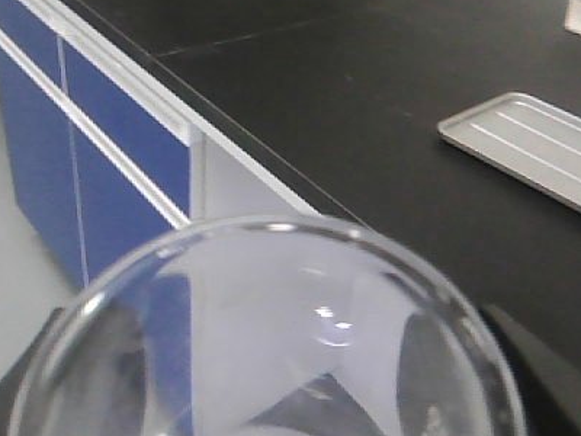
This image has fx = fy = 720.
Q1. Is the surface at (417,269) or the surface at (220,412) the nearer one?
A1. the surface at (417,269)

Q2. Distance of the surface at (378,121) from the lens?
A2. around 29.4 inches

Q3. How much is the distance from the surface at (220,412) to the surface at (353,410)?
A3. around 1.0 inches

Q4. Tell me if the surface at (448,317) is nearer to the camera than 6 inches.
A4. yes

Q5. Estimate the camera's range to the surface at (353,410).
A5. around 4.8 inches

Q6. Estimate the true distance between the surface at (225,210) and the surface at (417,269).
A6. around 31.1 inches

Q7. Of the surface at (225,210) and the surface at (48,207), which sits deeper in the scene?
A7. the surface at (48,207)

